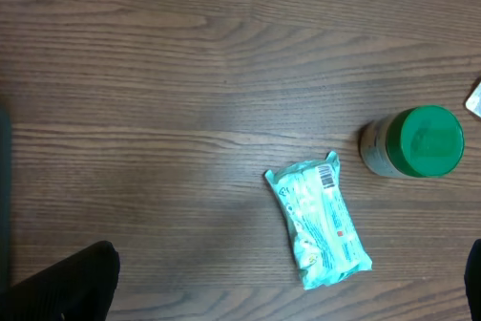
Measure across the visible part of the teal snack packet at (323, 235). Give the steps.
True size ≈ 12.4 cm
Endpoints: (300, 164), (338, 281)
Size in the image = sqrt((338 - 300)^2 + (281 - 164)^2) = 123 px
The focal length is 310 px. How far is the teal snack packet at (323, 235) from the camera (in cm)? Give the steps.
Depth = focal length * true size / size in the image = 310 * 12.4 / 123 = 31.3 cm
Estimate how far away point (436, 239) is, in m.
0.363
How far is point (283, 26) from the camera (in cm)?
34.6
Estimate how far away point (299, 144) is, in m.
0.339
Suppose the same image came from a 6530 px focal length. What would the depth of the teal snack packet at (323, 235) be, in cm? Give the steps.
Depth = focal length * true size / size in the image = 6530 * 12.4 / 123 = 658.3 cm
